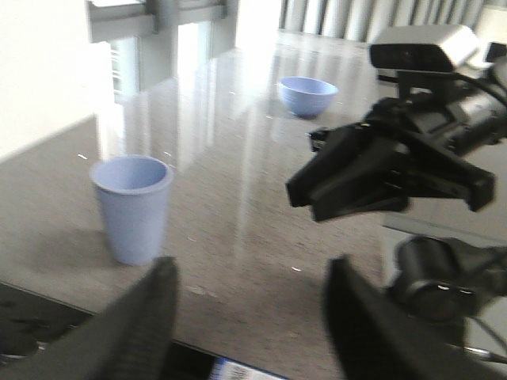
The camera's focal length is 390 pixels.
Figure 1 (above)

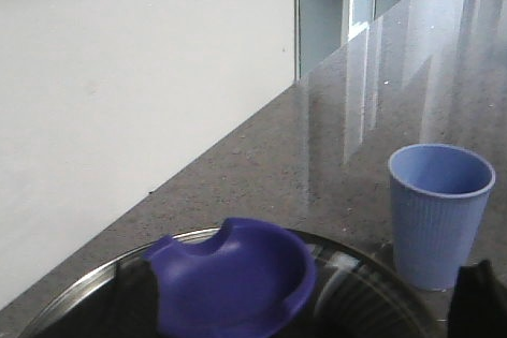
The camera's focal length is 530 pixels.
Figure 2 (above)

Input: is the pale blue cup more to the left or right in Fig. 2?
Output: Right
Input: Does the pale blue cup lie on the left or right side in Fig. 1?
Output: Left
